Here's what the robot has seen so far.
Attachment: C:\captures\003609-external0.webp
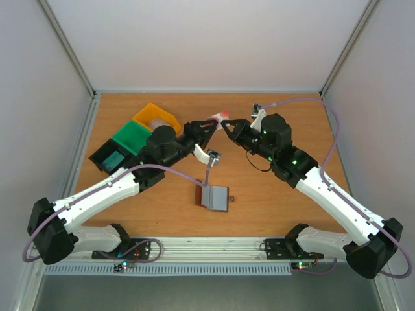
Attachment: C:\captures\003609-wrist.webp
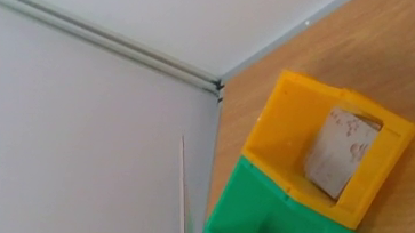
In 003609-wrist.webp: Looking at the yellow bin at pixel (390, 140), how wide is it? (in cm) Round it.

roughly 12 cm

